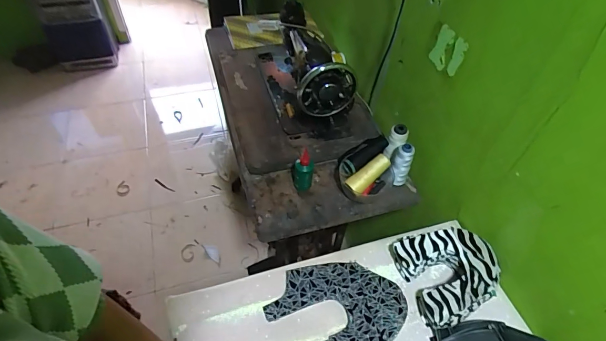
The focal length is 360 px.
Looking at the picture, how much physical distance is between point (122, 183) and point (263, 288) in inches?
50.22

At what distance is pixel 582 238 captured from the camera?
0.534 meters

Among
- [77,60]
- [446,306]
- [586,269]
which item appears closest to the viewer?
[586,269]

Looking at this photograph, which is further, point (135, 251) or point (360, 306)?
point (135, 251)

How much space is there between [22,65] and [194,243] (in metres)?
1.529

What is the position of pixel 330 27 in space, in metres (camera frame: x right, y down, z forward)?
(0.099, -0.513, 1.305)

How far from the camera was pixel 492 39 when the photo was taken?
0.626 m

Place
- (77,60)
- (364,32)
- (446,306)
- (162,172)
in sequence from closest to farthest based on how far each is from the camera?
(446,306) < (364,32) < (162,172) < (77,60)

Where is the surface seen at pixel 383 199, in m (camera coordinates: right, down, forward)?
(0.186, 0.066, 0.839)

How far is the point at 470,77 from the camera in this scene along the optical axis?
0.696 m

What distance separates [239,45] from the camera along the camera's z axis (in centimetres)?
118.5

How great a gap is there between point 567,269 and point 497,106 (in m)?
0.282

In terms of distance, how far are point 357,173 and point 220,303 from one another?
15.29 inches

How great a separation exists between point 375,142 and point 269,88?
14.94 inches

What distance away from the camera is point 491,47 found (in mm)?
634

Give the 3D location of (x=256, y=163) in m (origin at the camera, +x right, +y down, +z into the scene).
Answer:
(-0.107, -0.016, 0.848)

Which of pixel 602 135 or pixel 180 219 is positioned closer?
pixel 602 135

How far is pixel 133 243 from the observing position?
5.003 feet

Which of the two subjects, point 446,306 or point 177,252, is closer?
point 446,306

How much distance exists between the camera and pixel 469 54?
68.3 centimetres

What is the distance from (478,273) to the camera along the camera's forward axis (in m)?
0.650

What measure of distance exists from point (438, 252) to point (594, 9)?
43.6 cm

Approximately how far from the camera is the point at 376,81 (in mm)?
1000
